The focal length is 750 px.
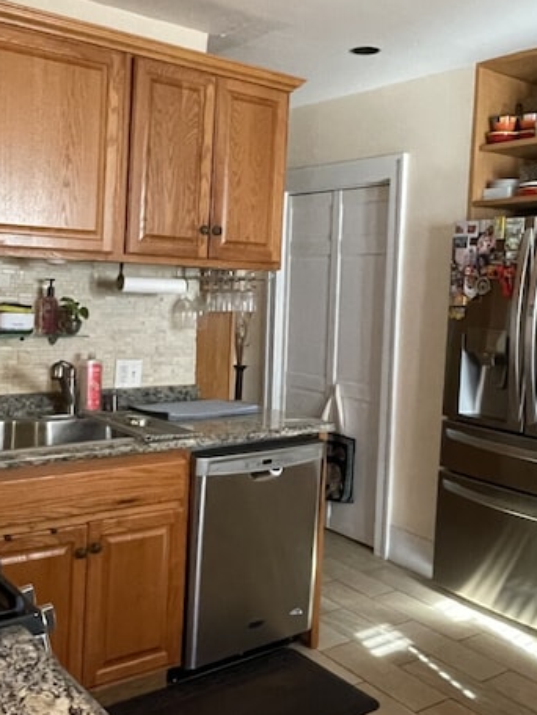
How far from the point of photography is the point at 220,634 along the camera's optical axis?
267 cm

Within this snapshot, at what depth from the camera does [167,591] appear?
2.53 m

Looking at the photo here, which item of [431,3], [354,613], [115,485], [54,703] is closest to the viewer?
[54,703]

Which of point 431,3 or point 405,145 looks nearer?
point 431,3

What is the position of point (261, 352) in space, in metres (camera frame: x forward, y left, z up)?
(4.84, 0.05, 0.04)

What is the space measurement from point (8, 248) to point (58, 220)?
20 centimetres

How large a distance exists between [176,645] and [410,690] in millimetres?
857

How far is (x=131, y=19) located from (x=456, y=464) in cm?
240

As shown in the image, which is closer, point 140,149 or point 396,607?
point 140,149

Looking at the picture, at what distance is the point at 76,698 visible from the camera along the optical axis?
3.10 feet

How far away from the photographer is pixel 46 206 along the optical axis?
249cm

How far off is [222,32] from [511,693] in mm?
2857

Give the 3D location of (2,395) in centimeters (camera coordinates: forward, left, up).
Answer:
(276, 100, -14)

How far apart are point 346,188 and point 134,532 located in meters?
2.51

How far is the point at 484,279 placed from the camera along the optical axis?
3.31m

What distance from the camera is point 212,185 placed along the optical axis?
2.86 m

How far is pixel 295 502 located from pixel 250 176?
129cm

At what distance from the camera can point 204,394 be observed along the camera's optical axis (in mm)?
4089

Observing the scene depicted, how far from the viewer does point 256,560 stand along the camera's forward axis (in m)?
2.71

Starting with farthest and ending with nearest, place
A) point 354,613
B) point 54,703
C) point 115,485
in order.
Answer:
point 354,613
point 115,485
point 54,703

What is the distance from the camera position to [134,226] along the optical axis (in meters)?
2.69

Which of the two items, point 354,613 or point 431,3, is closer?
point 431,3

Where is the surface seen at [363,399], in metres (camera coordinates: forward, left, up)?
(4.20, -0.53, -0.23)
